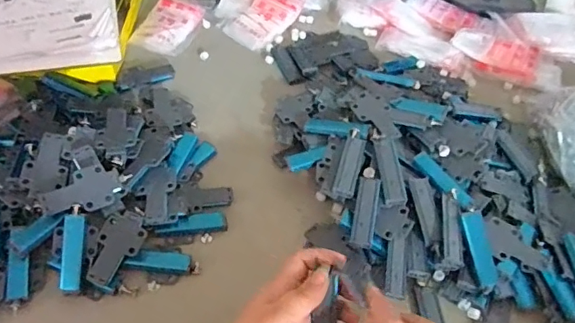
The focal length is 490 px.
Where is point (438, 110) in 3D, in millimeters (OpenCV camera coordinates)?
(174, -59, 597)

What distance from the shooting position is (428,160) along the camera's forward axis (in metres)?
0.551

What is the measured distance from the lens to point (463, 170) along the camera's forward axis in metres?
0.565

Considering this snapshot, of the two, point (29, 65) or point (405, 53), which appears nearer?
point (29, 65)

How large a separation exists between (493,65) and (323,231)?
1.313 ft

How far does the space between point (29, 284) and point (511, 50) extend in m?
0.701

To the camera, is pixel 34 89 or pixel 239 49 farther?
pixel 239 49

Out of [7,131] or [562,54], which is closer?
[7,131]

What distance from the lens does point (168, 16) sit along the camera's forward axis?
0.718 metres

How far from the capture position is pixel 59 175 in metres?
0.475

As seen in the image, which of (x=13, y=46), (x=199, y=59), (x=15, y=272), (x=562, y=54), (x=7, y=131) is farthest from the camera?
(x=562, y=54)

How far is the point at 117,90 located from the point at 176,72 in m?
0.085

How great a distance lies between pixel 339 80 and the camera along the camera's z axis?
2.193 feet

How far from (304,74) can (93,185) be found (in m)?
0.335

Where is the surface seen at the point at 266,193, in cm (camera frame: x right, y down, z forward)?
(-2.7, 3.8, 56.7)

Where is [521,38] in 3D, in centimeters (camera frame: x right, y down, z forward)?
(34.3, -18.0, 77.3)

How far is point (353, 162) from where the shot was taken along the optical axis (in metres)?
0.541

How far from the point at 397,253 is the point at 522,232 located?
0.140 m

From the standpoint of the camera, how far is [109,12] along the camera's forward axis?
527mm

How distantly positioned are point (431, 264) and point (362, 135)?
157 mm

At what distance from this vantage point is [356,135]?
56.1 centimetres

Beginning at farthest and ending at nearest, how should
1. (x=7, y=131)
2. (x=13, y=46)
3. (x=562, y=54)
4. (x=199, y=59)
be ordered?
(x=562, y=54) > (x=199, y=59) > (x=7, y=131) > (x=13, y=46)

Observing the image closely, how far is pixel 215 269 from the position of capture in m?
0.490
